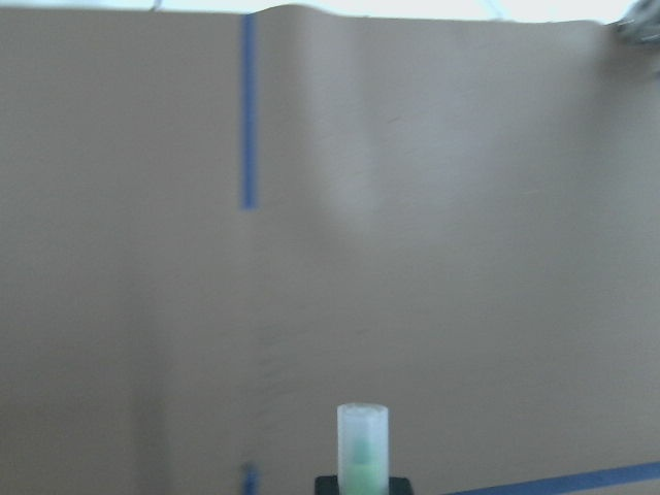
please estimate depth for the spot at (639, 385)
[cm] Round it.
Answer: 38cm
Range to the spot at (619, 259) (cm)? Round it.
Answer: 44cm
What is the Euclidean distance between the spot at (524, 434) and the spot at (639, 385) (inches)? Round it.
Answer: 5in
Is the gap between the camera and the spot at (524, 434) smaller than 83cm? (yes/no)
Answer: yes
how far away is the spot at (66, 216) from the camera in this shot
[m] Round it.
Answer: 0.36m
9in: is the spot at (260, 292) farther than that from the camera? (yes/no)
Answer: yes
